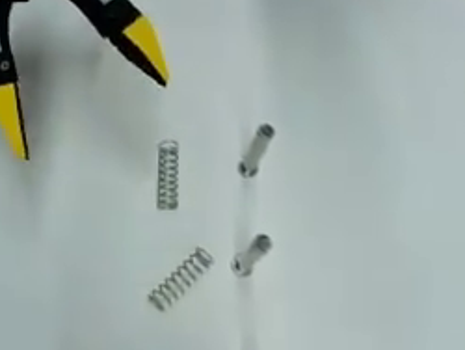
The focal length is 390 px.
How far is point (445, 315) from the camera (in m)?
0.297
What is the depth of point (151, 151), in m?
0.311
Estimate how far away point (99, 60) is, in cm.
33.7
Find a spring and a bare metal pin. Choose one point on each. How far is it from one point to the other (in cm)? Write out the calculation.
Spring: at (198, 265), depth ≈ 28.4 cm
Bare metal pin: at (263, 134), depth ≈ 26.7 cm
Difference in the image plane ≈ 10.2 cm
Depth difference = 28.4 − 26.7 = 1.7 cm
Distance = √(difference in the image plane² + depth difference²) = √(10.2² + 1.7²) = 10.3 cm
